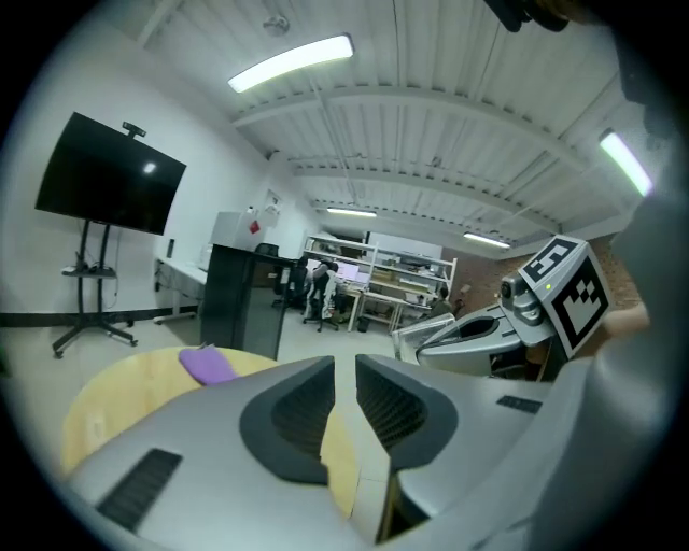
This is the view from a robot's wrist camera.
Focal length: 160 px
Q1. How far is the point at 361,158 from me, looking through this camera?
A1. 3849 millimeters.

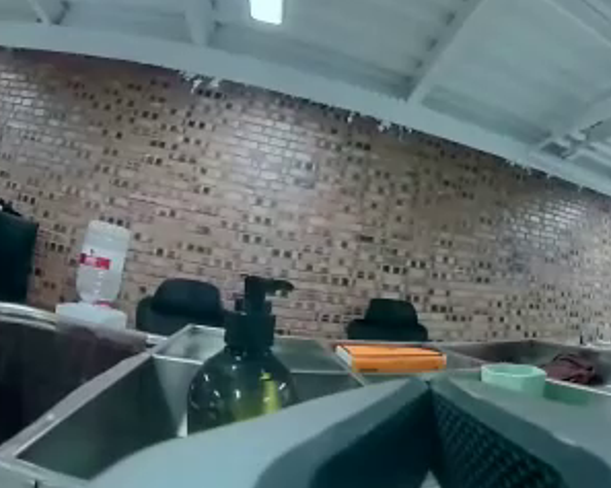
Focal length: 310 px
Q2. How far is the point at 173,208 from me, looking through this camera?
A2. 3452 millimeters.

